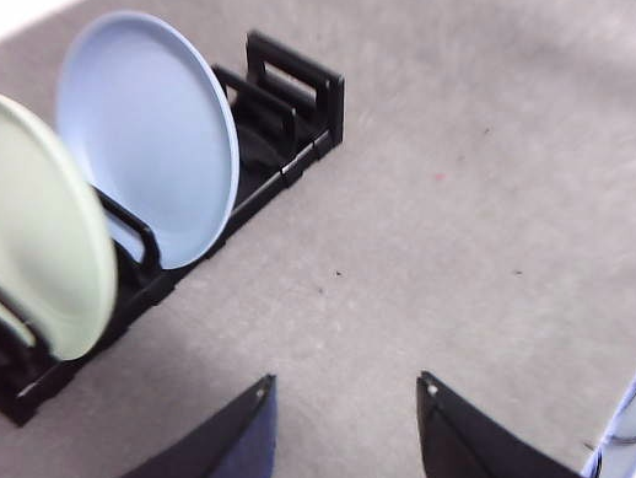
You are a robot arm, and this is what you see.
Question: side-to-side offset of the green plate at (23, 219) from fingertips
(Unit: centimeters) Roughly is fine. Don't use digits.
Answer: left by twenty-four centimetres

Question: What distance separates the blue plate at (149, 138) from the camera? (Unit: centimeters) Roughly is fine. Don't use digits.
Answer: forty-seven centimetres

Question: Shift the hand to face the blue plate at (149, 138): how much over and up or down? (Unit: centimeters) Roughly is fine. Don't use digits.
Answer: left by seventeen centimetres / up by two centimetres

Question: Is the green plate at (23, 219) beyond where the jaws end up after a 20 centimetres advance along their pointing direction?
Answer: yep

